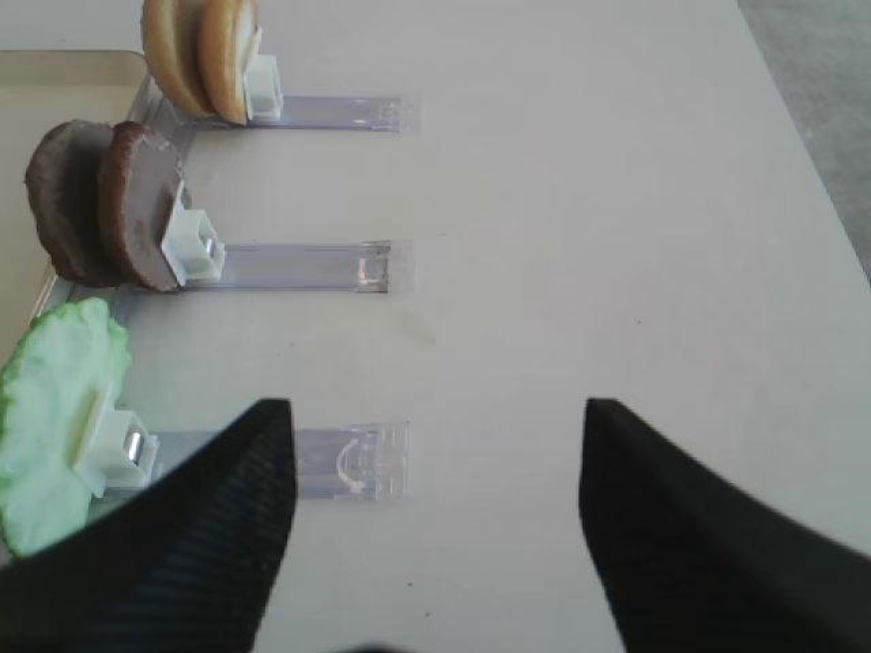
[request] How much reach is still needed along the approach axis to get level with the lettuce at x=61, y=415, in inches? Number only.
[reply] 5.4
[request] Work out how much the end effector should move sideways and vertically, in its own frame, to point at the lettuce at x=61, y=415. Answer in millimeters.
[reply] 155 left, then 77 down
